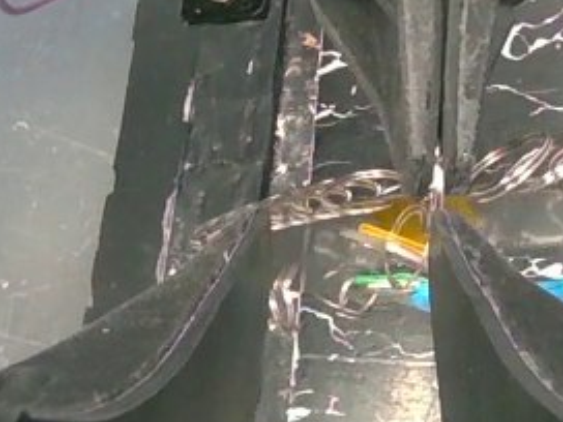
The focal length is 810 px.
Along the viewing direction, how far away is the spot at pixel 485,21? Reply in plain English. The depth is 158 mm.
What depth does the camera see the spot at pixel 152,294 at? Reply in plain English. Roughly 105 mm.
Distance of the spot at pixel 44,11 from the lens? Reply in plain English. Roughly 681 mm.
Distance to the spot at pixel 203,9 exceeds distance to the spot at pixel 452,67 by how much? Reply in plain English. 453 mm.
